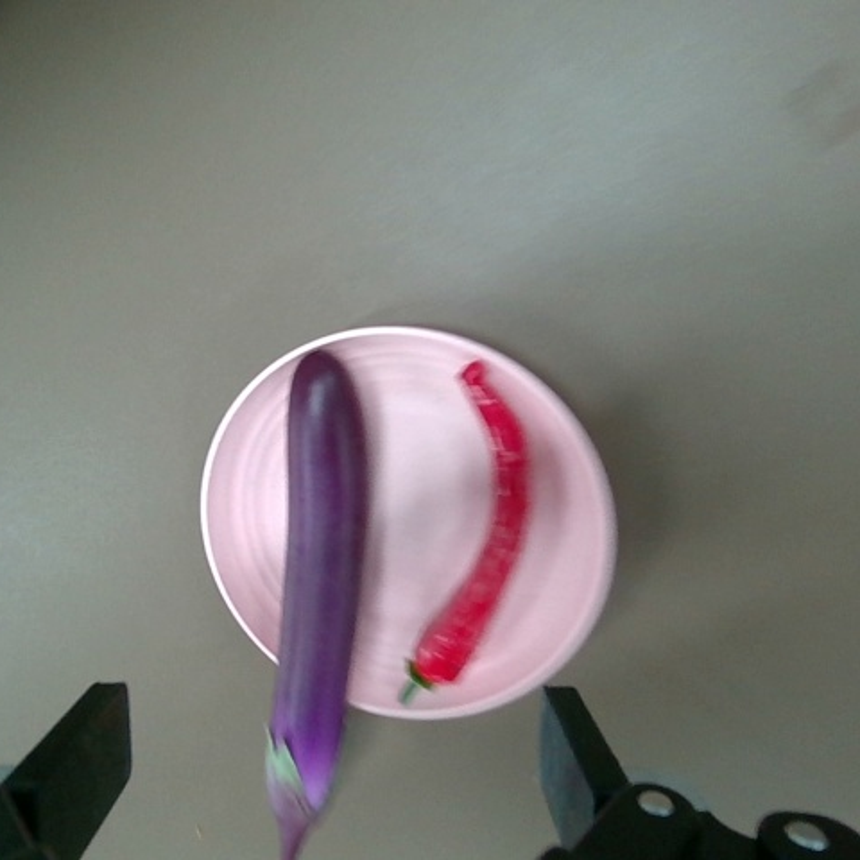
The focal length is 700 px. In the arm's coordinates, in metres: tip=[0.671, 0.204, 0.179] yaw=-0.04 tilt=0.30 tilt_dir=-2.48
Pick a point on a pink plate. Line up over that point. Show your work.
Pink plate: pixel (430, 452)
Spot straight below the gripper: (447, 461)
Offset right in the picture ≈ -0.008 m
Offset up in the picture ≈ 0.005 m
Picture right, in the arm's axes = (cos(yaw), sin(yaw)) = (cos(-0.04), sin(-0.04)) = (0.999, -0.040)
Picture up, in the arm's axes = (-sin(yaw), cos(yaw)) = (0.040, 0.999)
Move = offset right · picture right + offset up · picture up = -0.008 · (0.999, -0.040) + 0.005 · (0.040, 0.999) = (-0.008, 0.005) m
New position = tip + move = (0.671, 0.204) + (-0.008, 0.005) = (0.663, 0.209) m
Distance to move = √((-0.008)² + 0.005²) = 0.009 m
Lined up before the move (within 0.02 m)? 0.009 < 0.02, so yes
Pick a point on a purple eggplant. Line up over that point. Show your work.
Purple eggplant: pixel (326, 429)
Spot straight below the gripper: (447, 461)
Offset right in the picture ≈ -0.051 m
Offset up in the picture ≈ 0.022 m
Picture right, in the arm's axes = (cos(yaw), sin(yaw)) = (cos(-0.04), sin(-0.04)) = (0.999, -0.040)
Picture up, in the arm's axes = (-sin(yaw), cos(yaw)) = (0.040, 0.999)
Move = offset right · picture right + offset up · picture up = -0.051 · (0.999, -0.040) + 0.022 · (0.040, 0.999) = (-0.050, 0.024) m
New position = tip + move = (0.671, 0.204) + (-0.050, 0.024) = (0.621, 0.228) m
Distance to move = √((-0.050)² + 0.024²) = 0.055 m
Lined up before the move (within 0.02 m)? 0.055 ≥ 0.02, so no
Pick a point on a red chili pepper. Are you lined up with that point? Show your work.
Red chili pepper: pixel (450, 640)
Spot straight below the gripper: (447, 461)
Offset right in the picture ≈ 0.004 m
Offset up in the picture ≈ -0.085 m
Picture right, in the arm's axes = (cos(yaw), sin(yaw)) = (cos(-0.04), sin(-0.04)) = (0.999, -0.040)
Picture up, in the arm's axes = (-sin(yaw), cos(yaw)) = (0.040, 0.999)
Move = offset right · picture right + offset up · picture up = 0.004 · (0.999, -0.040) + (-0.085) · (0.040, 0.999) = (0.001, -0.085) m
New position = tip + move = (0.671, 0.204) + (0.001, -0.085) = (0.672, 0.119) m
Distance to move = √(0.001² + (-0.085)²) = 0.085 m
Lined up (within 0.02 m)? 0.085 ≥ 0.02, so no
